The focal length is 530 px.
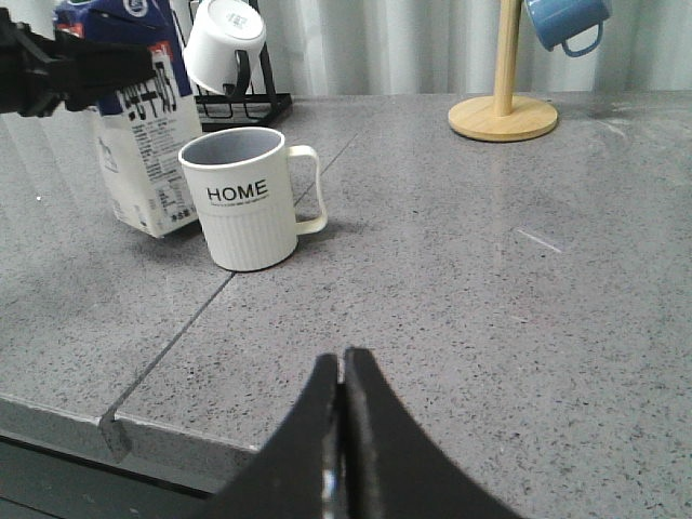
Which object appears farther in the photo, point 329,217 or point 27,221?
point 27,221

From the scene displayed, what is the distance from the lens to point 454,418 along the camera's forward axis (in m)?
0.291

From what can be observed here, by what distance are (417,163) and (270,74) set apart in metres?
0.293

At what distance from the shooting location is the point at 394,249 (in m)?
0.442

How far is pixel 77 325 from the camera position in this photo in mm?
400

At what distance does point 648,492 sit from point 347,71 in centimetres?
70.5

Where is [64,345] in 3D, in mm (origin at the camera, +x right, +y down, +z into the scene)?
(-198, 70, 383)

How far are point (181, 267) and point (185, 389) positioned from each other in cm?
14.6

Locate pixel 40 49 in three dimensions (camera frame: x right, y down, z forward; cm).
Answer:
(-20.0, -13.1, 35.6)

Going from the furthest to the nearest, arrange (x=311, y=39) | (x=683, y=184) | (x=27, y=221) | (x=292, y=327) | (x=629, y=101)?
(x=311, y=39) → (x=629, y=101) → (x=27, y=221) → (x=683, y=184) → (x=292, y=327)

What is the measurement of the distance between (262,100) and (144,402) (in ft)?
1.907

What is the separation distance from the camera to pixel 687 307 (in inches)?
13.59

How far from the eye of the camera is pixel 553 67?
747 millimetres

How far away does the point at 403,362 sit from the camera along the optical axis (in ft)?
1.084

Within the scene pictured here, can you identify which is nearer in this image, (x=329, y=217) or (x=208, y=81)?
(x=329, y=217)

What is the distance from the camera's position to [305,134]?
699 millimetres

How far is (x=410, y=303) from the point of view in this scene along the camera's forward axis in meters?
0.379

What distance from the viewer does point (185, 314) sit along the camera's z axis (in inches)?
15.62

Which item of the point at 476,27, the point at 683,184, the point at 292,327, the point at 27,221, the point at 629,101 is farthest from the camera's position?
the point at 476,27

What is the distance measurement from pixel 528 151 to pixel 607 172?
87mm

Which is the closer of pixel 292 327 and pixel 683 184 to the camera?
pixel 292 327

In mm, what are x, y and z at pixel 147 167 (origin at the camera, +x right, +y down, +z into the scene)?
(-157, -64, 430)

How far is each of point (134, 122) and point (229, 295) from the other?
0.152 metres
